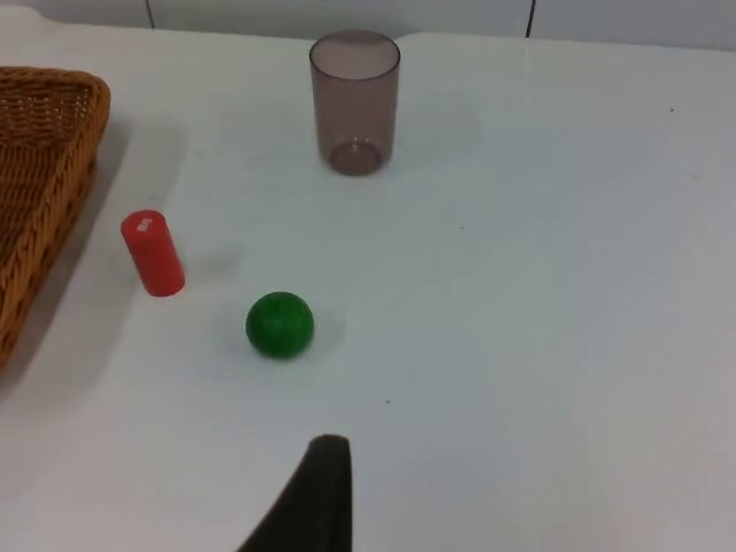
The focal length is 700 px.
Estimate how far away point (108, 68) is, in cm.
69.5
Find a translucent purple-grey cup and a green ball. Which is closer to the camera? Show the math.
Translucent purple-grey cup: at (354, 102), depth ~ 52.1 cm
Green ball: at (278, 326), depth ~ 43.5 cm
Comparison: 43.5 < 52.1
Closer to the camera: green ball
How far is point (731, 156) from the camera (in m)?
0.606
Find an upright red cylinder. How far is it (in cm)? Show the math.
Location: (153, 252)
Opposite edges: (136, 210), (172, 295)
Size in pixels = sqrt((172 - 136)**2 + (295 - 210)**2) = 92 px
True size ~ 6.5 cm
Distance = focal length * true size / size in pixels = 700 * 6.5 / 92 = 49.5 cm
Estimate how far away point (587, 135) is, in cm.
62.6
